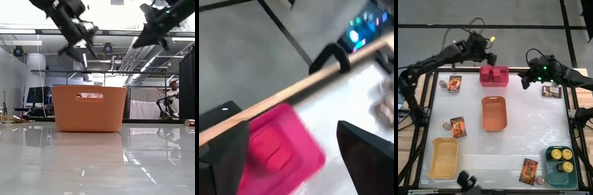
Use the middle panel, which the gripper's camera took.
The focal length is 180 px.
Prompt: Looking down the gripper's axis, how far ahead of the tips is the red boxes @ (x=269, y=149) (cm)?
Response: 18.2

Prompt: The red boxes @ (x=269, y=149) left of the gripper?
Response: yes

Prompt: In the wrist camera's image, what's the vertical gap between the red boxes @ (x=269, y=149) and the gripper's pointing direction (cm)?
Response: down 14.6

